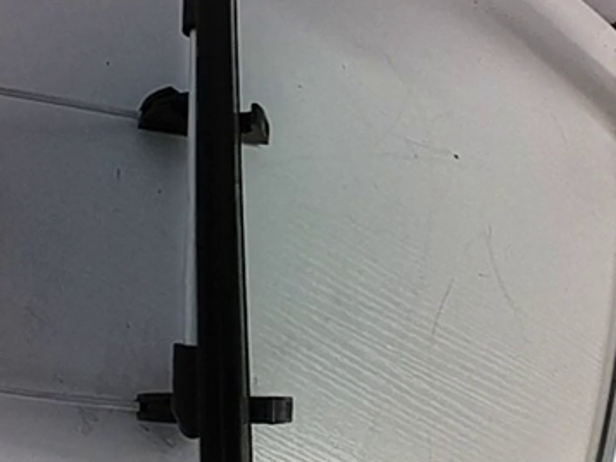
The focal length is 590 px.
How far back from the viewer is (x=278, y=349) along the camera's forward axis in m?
0.302

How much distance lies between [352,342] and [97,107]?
0.633ft

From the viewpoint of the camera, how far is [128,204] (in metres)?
0.295

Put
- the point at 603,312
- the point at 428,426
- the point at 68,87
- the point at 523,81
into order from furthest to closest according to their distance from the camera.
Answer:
the point at 523,81, the point at 603,312, the point at 428,426, the point at 68,87

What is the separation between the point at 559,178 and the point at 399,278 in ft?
0.639

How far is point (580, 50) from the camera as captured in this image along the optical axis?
545mm

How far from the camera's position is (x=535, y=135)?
1.499 ft

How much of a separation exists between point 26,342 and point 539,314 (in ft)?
1.062

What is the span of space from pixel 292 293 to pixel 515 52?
323 millimetres

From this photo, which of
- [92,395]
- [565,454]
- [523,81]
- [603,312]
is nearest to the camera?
[92,395]

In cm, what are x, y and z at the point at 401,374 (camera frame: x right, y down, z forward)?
(5.4, 8.2, 32.7)

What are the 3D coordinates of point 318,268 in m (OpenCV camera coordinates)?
(0.006, 0.021, 0.329)

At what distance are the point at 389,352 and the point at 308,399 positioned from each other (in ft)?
0.190

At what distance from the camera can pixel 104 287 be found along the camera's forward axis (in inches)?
10.85

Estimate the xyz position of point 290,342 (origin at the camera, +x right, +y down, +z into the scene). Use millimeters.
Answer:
(-9, 59, 307)

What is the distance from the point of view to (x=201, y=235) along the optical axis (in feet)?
0.242

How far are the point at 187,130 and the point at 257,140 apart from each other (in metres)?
0.041

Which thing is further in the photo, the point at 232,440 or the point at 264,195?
the point at 264,195

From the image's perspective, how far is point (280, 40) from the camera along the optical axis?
37.8 cm

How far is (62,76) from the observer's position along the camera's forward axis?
0.995 ft

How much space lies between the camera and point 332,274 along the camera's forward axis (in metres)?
0.331

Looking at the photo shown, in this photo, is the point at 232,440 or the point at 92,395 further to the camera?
the point at 92,395
